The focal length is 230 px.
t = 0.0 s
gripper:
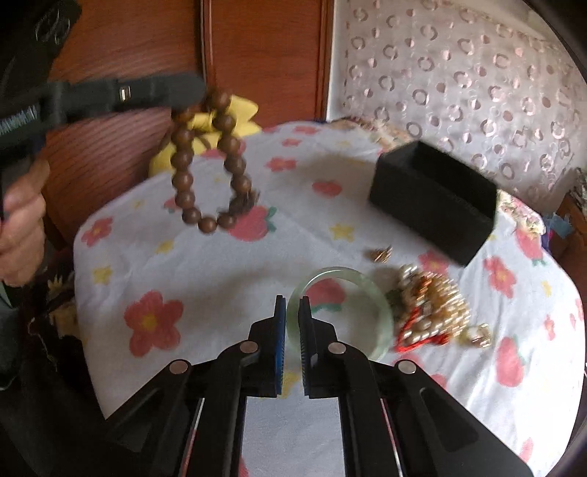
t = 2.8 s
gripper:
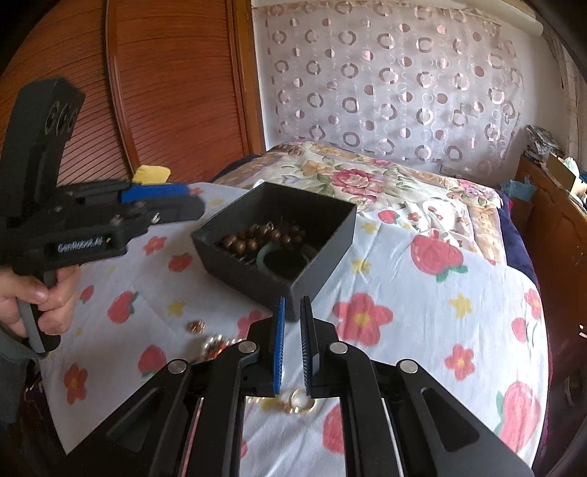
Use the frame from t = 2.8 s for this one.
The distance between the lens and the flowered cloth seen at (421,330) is 17.4 cm.
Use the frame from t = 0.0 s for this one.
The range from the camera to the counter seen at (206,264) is 19.4 cm.
